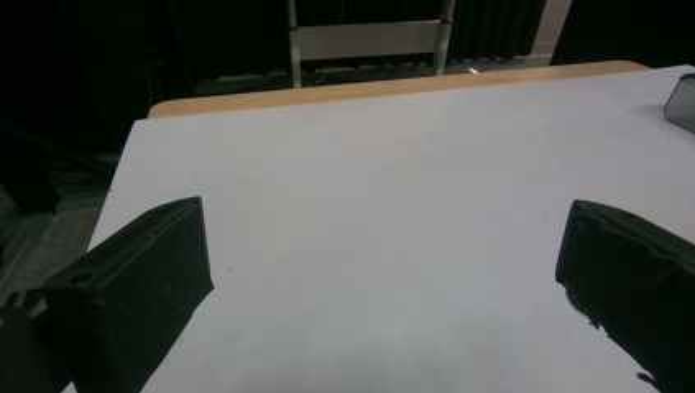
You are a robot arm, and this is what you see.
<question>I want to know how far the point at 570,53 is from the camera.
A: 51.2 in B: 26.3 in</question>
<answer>A</answer>
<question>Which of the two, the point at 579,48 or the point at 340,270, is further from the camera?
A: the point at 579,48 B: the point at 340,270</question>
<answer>A</answer>
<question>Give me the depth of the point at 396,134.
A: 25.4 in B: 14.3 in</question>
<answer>B</answer>
